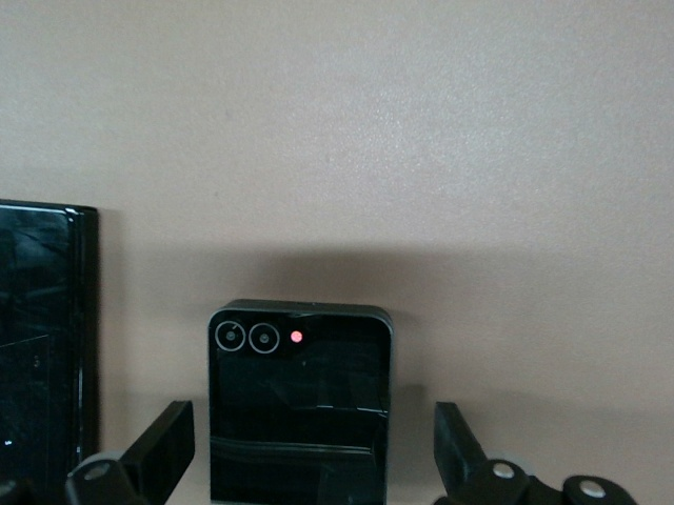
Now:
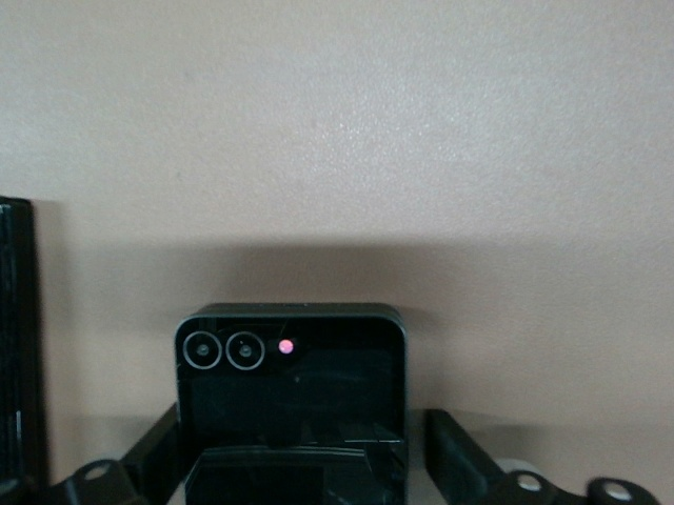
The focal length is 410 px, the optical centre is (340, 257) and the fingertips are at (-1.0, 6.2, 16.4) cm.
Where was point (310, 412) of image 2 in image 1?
[313, 390]
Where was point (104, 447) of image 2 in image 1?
[145, 414]
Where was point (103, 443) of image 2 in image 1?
[144, 410]
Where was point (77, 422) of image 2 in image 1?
[124, 391]
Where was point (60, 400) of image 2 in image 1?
[112, 373]
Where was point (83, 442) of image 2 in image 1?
[129, 408]
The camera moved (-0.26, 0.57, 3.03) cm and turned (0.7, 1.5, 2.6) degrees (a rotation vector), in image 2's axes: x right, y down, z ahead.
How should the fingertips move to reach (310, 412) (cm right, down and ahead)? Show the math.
In image 1: (313, 390)
Lens distortion: small
With the camera's turn undone = (313, 390) rotated by (-0.7, -1.5, -2.6) degrees = (308, 397)
Parallax in y = 397 − 412 = -15 px
Pixels from centre = 397 − 257 = 140 px
Depth = (focal length × move down − pixels from centre × move ahead) / parallax = (410 × 0.57 − 140 × 3.03) / (-15) = (233.7 − 424.2) / (-15) = -190.5 / (-15) = 12.7 cm
Right of the camera = (x − centre x) × depth / focal length = (310 − 340) × 12.7 / 410 = -0.9 cm
Down from the camera = (y − centre y) × depth / focal length = (412 − 257) × 12.7 / 410 = 4.8 cm
From the fingertips = (right, down, depth) − fingertips = (-0.9, 4.8, 12.7) − (-1.0, 6.2, 16.4) = (0.1, -1.4, -3.7) cm
Would closing now pinch that exact spot? maybe
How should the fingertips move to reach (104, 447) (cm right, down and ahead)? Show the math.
In image 1: (145, 414)
Lens distortion: small
With the camera's turn undone = (145, 414) rotated by (-0.7, -1.5, -2.6) degrees = (138, 431)
Parallax in x = 138 − 104 = 34 px
Pixels from centre = 138 − 340 = -202 px
Depth = (focal length × move right − pixels from centre × move ahead) / parallax = (410 × (-0.26) − (-202) × 3.03) / 34 = (-106.6 − (-612.06)) / 34 = 505.46 / 34 = 14.9 cm
Right of the camera ≈ -8.7 cm
Down from the camera ≈ 7.0 cm
From the fingertips = (right, down, depth) − fingertips = (-8.7, 7.0, 14.9) − (-1.0, 6.2, 16.4) = (-7.7, 0.8, -1.5) cm
Would closing now pinch that exact spot? no
